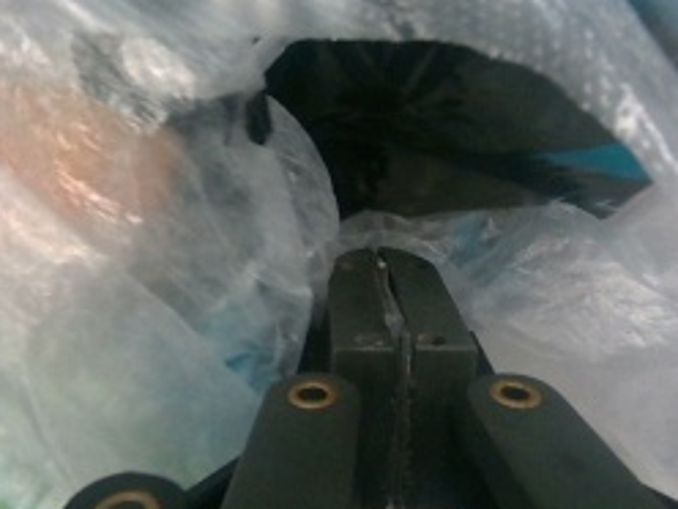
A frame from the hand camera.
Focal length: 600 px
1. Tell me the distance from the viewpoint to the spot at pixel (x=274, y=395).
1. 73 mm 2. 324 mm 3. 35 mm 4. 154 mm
1. 73 mm
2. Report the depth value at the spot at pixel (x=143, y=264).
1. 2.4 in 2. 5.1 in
2. 5.1 in
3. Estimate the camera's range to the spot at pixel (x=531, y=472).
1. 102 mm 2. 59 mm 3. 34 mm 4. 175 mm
2. 59 mm
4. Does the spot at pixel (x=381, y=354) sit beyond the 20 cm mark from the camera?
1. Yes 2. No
2. No
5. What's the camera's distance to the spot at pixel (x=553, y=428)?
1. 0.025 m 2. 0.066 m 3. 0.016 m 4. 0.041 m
2. 0.066 m
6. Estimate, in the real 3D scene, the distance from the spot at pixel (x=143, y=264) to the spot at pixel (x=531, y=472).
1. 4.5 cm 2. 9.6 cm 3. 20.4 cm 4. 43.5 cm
2. 9.6 cm
